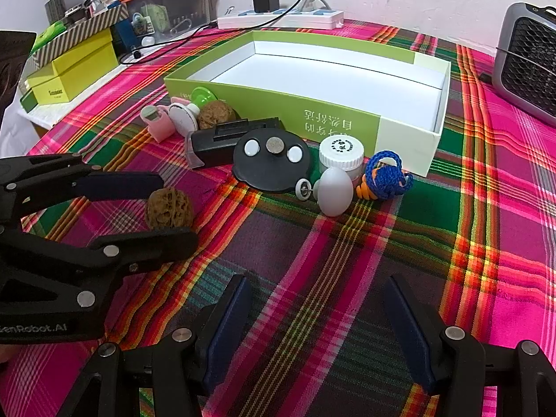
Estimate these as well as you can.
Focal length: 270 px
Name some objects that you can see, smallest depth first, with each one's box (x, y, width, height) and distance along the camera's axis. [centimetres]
1. white egg: [317, 167, 37, 50]; 13.5 cm
2. blue rope bundle: [365, 151, 48, 49]; 14.3 cm
3. white round bottle: [319, 134, 45, 50]; 15.5 cm
4. black round plastic device: [233, 128, 78, 64]; 15.5 cm
5. black plastic box: [190, 117, 92, 50]; 16.4 cm
6. green white cardboard box: [165, 31, 286, 145]; 22.9 cm
7. white power strip: [217, 9, 127, 21]; 38.5 cm

